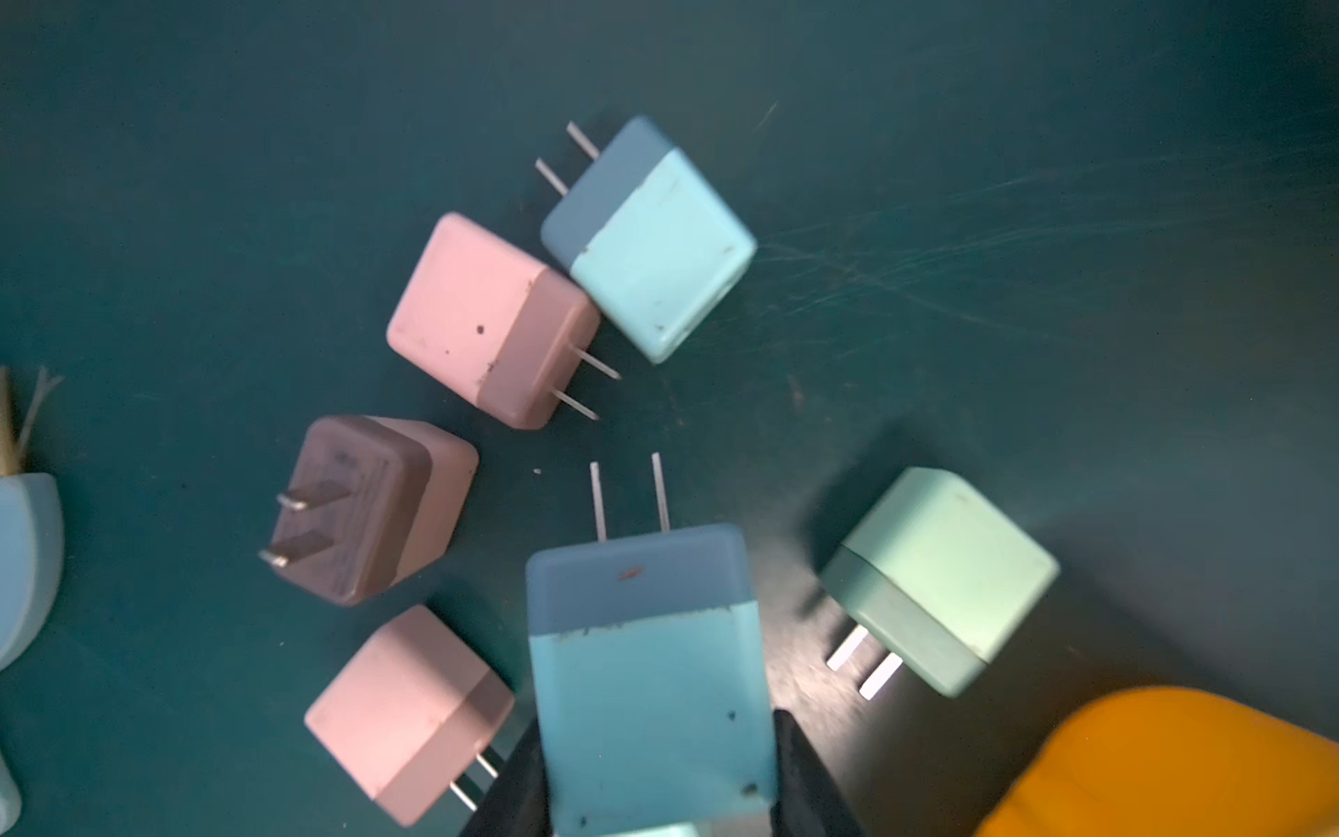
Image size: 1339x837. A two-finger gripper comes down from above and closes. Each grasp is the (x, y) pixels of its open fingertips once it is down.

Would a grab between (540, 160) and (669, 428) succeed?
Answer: Yes

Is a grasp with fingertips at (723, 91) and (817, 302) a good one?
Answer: No

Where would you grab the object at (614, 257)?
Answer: [[533, 199], [623, 402]]

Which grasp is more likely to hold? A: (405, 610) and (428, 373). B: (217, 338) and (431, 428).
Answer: A

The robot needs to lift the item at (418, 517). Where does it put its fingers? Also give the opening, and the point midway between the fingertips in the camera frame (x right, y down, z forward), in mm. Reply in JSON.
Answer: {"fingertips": [[279, 466], [523, 517]], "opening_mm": 77, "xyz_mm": [-79, 13, 140]}

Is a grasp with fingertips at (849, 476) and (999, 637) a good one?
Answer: Yes

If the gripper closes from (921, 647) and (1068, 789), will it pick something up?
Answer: No

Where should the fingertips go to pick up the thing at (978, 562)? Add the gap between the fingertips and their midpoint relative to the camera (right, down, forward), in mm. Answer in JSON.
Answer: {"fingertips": [[798, 606], [1043, 523]], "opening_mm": 76, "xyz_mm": [78, 35, 142]}

